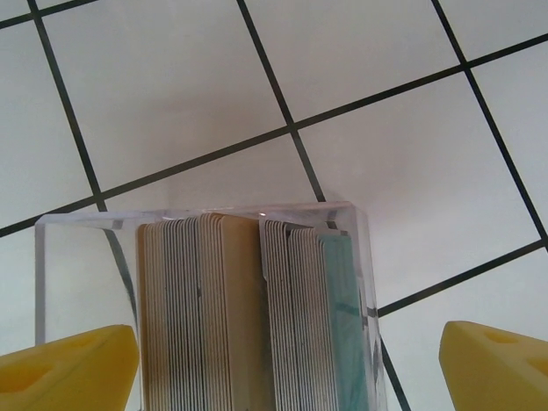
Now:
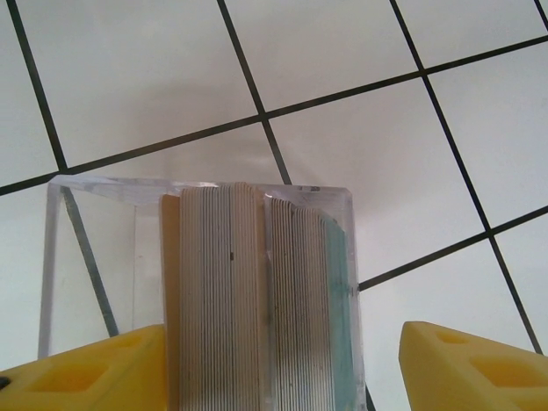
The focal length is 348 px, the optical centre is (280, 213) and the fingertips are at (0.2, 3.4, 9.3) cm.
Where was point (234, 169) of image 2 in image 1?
[262, 183]
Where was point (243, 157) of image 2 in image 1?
[272, 171]
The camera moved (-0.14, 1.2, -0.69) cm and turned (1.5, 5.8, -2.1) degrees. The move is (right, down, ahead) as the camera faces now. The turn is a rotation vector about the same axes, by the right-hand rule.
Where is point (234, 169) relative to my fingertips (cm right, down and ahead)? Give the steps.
In image 1: (262, 183)
Lens distortion: small
Without the rotation = (262, 183) rotated by (-1.5, -5.8, 2.1) degrees = (227, 191)
Disparity in y = 191 - 169 = 22 px
Pixels from centre = 191 - 213 = -22 px
Depth = (focal length * move down - pixels from centre * move ahead) / disparity = (348 * 1.2 - (-22) * (-0.69)) / 22 = (417.6 - 15.18) / 22 = 402.42 / 22 = 18.3 cm
Right of the camera = (x - centre x) * depth / focal length = (234 - 280) * 18.3 / 348 = -2.4 cm
Down from the camera = (y - centre y) * depth / focal length = (169 - 213) * 18.3 / 348 = -2.3 cm
Offset = (right, down, depth) - fingertips = (-2.4, -2.3, 18.3) - (0.2, 3.4, 9.3) = (-2.6, -5.7, 9.0) cm
Between the fingers? no
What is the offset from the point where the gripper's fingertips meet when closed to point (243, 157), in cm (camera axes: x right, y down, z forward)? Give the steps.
In image 1: (272, 171)
Lens distortion: small
Without the rotation = (272, 171) rotated by (-1.5, -5.8, 2.1) degrees = (238, 179)
Disparity in y = 179 - 157 = 22 px
Pixels from centre = 179 - 213 = -34 px
Depth = (focal length * move down - pixels from centre * move ahead) / disparity = (348 * 1.2 - (-34) * (-0.69)) / 22 = (417.6 - 23.46) / 22 = 394.14 / 22 = 17.9 cm
Right of the camera = (x - centre x) * depth / focal length = (243 - 280) * 17.9 / 348 = -1.9 cm
Down from the camera = (y - centre y) * depth / focal length = (157 - 213) * 17.9 / 348 = -2.9 cm
Offset = (right, down, depth) - fingertips = (-1.9, -2.9, 17.9) - (0.2, 3.4, 9.3) = (-2.1, -6.3, 8.6) cm
Between the fingers? no
